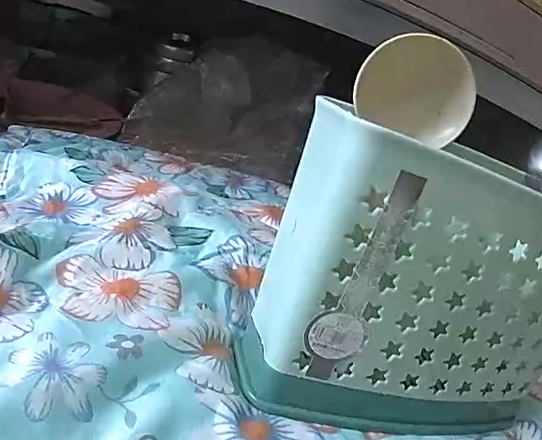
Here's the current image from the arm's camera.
(1) Does pixel (x=71, y=212) fall at a range of less than 30 inches from the camera? Yes or no?
Solution: yes
(2) What is the depth value of pixel (x=228, y=198)?
Solution: around 18.4 inches
(3) Is pixel (x=258, y=26) farther from the camera than pixel (x=524, y=416)? Yes or no?
Solution: yes
(4) Depth estimate for pixel (x=368, y=131), please.
Solution: around 7.6 inches
(5) Pixel (x=71, y=212) and pixel (x=228, y=198): distance?
Solution: around 6.4 inches
(6) depth from camera for pixel (x=79, y=39)
Solution: around 29.8 inches
